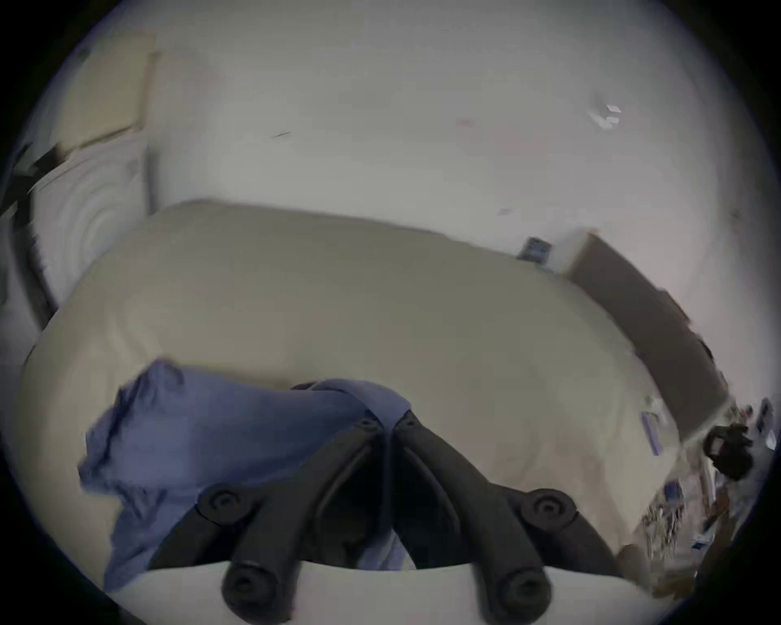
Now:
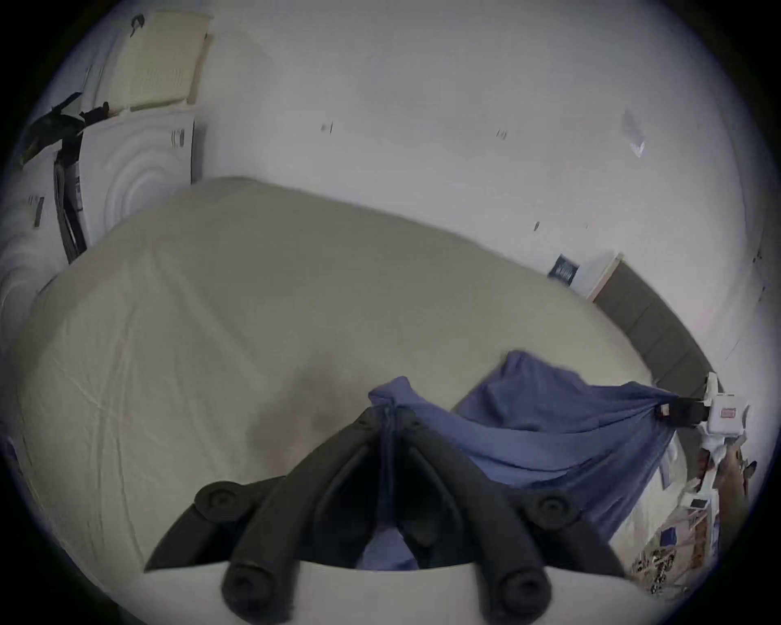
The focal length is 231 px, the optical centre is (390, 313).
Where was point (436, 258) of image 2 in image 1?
[408, 265]
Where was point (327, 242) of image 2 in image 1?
[293, 268]
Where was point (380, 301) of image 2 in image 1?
[358, 331]
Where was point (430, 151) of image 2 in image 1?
[389, 149]
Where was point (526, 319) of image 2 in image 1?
[506, 316]
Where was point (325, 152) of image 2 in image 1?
[278, 163]
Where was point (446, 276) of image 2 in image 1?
[421, 285]
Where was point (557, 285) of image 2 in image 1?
[531, 268]
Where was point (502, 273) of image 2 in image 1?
[476, 268]
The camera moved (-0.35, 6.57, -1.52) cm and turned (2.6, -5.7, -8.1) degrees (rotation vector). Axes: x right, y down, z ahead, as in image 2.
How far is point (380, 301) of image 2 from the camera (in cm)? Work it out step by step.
Match in image 1: (358, 331)
Lens distortion: small
Without the rotation = (358, 331) rotated by (-2.6, 5.7, 8.1) degrees = (378, 338)
Shift in y = 338 - 301 = 37 px
Pixels from centre = 338 - 313 = 25 px
Depth = (focal length · move down - pixels from centre · move ahead) / shift = (231 · 6.57 - 25 · (-1.52)) / 37 = (1517.67 - (-38)) / 37 = 1555.67 / 37 = 42.0 cm
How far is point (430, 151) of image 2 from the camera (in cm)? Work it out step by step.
Match in image 1: (389, 149)
Lens distortion: too large to triangulate
Estimated depth ≈ 72.4 cm
